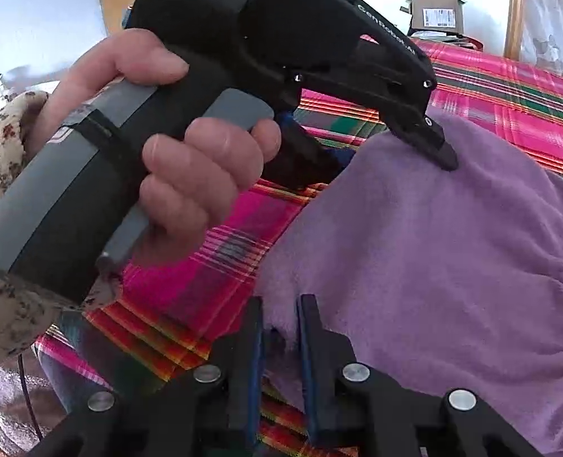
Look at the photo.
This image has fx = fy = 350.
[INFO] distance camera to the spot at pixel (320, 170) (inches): 8
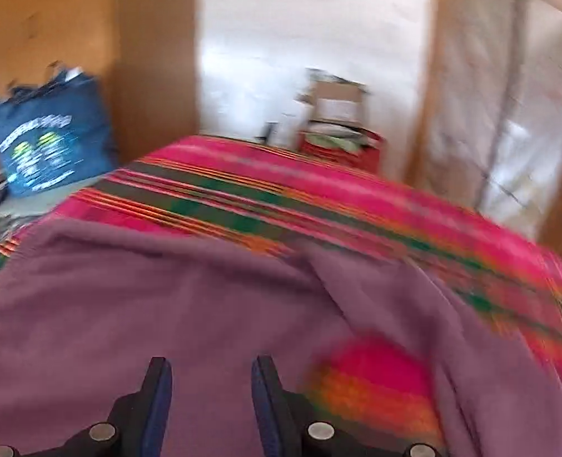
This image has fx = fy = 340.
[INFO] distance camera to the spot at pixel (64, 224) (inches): 12
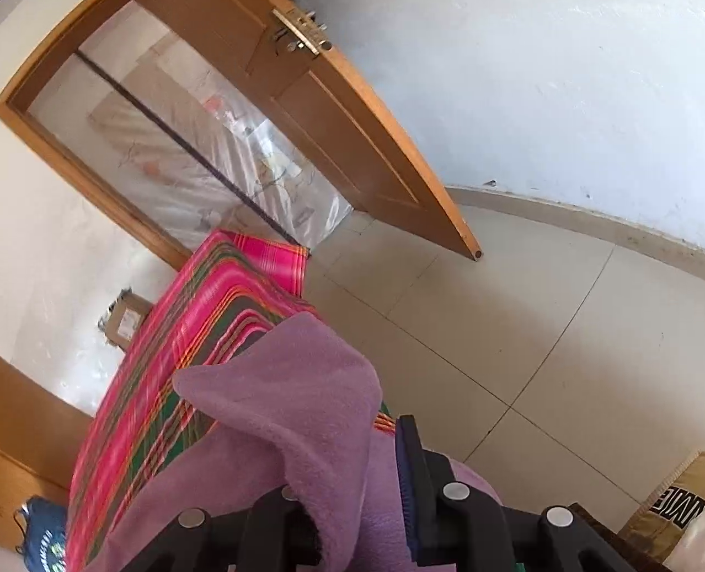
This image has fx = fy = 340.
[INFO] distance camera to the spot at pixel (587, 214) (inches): 33
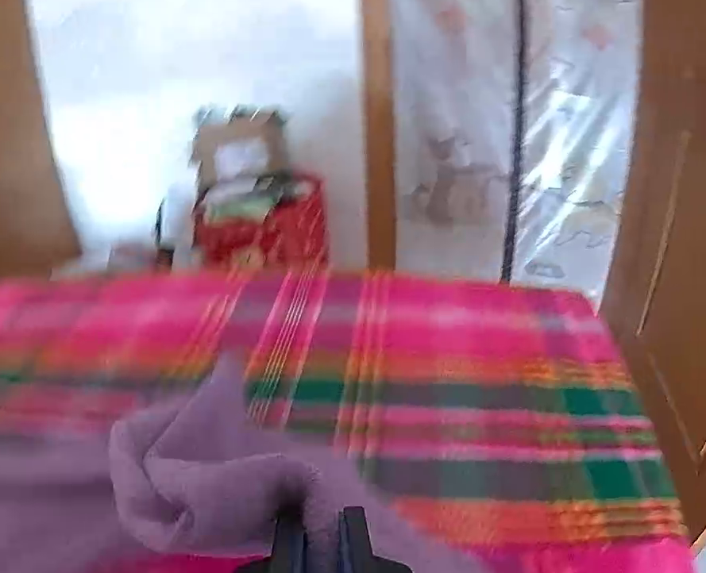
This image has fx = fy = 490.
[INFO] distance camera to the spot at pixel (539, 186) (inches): 59
